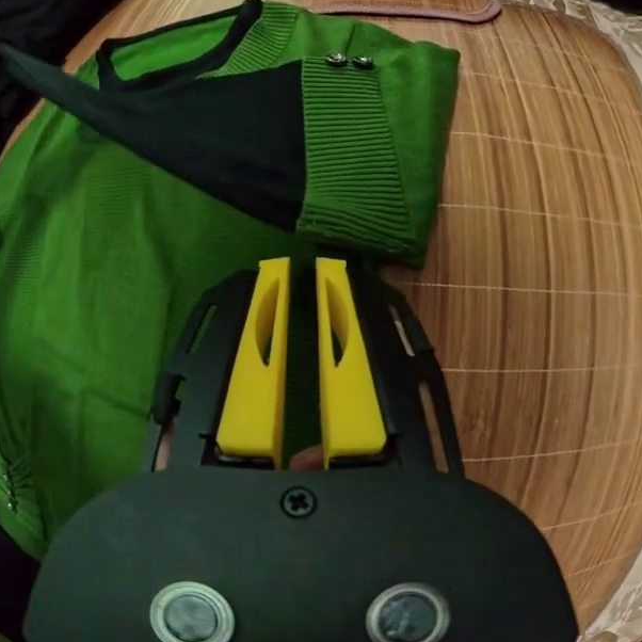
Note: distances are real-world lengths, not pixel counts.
| the spot at pixel 324,128–the spot at pixel 116,166 distance | 19.3 cm. |
| 3D distance between the spot at pixel 272,41 and the spot at pixel 560,223 | 27.0 cm. |
| the spot at pixel 260,222 range from camera | 18.3 cm. |
